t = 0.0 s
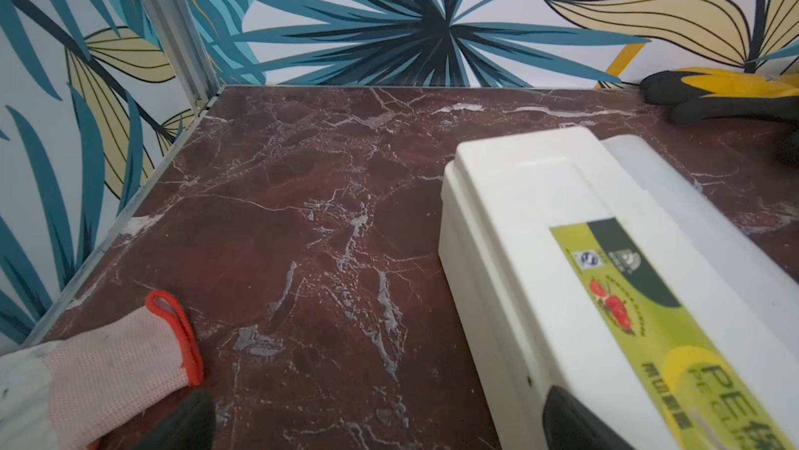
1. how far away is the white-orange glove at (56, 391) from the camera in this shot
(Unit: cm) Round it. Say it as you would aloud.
eighteen centimetres
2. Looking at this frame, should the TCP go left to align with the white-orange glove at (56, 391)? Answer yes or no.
yes
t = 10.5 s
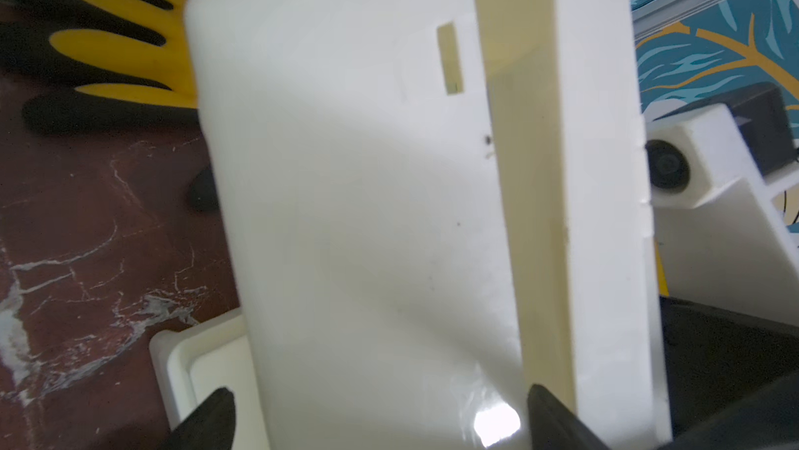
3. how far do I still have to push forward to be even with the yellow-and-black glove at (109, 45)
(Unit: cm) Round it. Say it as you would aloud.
fourteen centimetres
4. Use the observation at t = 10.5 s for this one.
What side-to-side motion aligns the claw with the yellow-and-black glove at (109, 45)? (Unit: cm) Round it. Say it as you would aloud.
left fifteen centimetres
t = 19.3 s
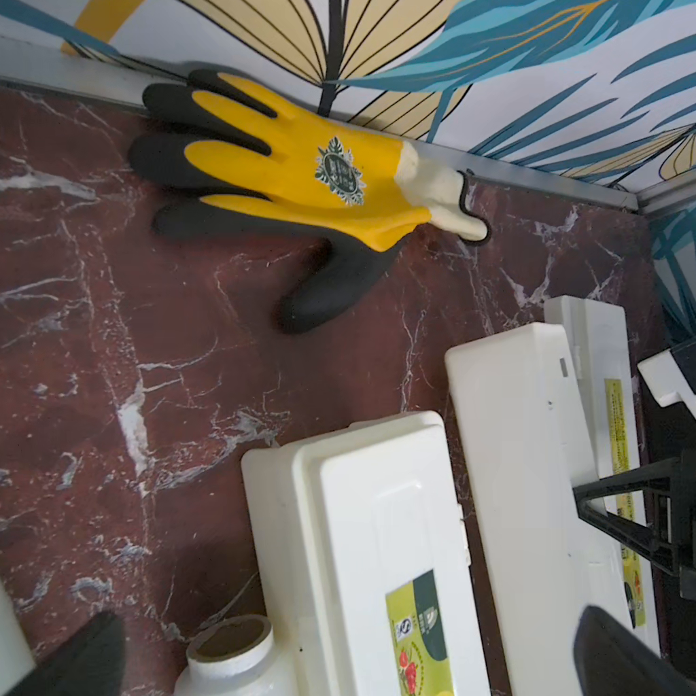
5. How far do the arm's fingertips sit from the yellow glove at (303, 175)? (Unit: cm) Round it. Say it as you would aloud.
twenty-five centimetres
